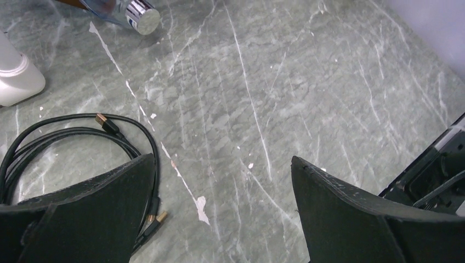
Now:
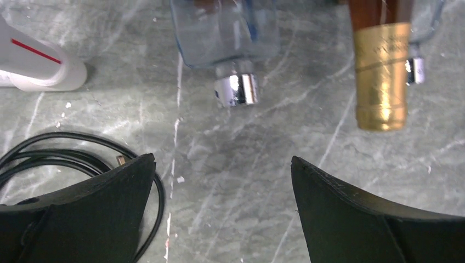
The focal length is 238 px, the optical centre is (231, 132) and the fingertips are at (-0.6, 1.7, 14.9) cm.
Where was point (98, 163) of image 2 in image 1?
[85, 128]
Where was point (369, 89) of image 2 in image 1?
out of view
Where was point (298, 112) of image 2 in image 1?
[202, 41]
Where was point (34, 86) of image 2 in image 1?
[5, 100]
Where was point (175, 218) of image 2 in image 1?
[167, 143]
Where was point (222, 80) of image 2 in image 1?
[127, 8]
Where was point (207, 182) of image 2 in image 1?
[173, 108]
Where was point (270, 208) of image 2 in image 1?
[230, 103]
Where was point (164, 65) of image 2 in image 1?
[97, 56]
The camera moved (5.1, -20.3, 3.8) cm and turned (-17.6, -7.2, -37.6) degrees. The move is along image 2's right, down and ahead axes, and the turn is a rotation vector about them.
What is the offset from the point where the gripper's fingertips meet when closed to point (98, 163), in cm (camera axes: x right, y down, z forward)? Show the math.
Match in image 1: (85, 128)
Lens distortion: small
Without the rotation = (85, 128) rotated by (17.6, 7.2, 37.6) degrees = (166, -26)
Shift in y = -26 − 163 = -189 px
Pixels from centre = -26 − 132 = -158 px
Depth = (focal length × move down − pixels from centre × move ahead) ÷ shift = (238 × (-20.3) − (-158) × 3.8) ÷ (-189) = (-4831.4 − (-600.4)) ÷ (-189) = -4231 ÷ (-189) = 22.4 cm
Right of the camera ≈ -12.7 cm
Down from the camera ≈ 2.9 cm
Offset = (right, down, depth) − fingertips = (-12.7, 2.9, 22.4) − (-0.6, 1.7, 14.9) = (-12.1, 1.2, 7.5) cm
Is that point where the fingertips would close? no
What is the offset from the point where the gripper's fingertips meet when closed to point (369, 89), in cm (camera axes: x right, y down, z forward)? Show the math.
Match in image 1: out of view, so can't triangulate
Depth ≈ 14.1 cm
Right of the camera = (x − centre x) × depth ÷ focal length = (369 − 231) × 14.1 ÷ 238 = 8.2 cm
Down from the camera = (y − centre y) × depth ÷ focal length = (89 − 132) × 14.1 ÷ 238 = -2.5 cm
Offset = (right, down, depth) − fingertips = (8.2, -2.5, 14.1) − (-0.6, 1.7, 14.9) = (8.8, -4.2, -0.8) cm
Is that point where the fingertips would close? no
